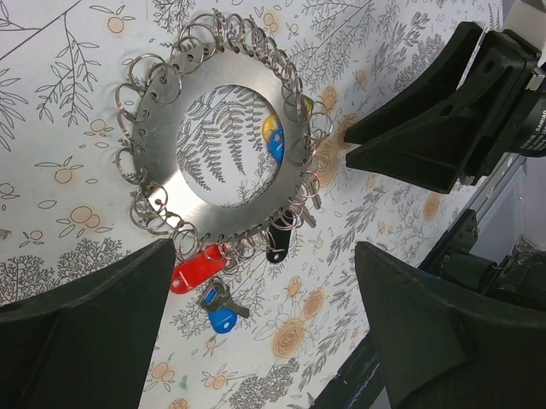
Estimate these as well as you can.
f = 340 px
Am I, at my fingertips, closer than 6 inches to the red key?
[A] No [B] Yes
[B]
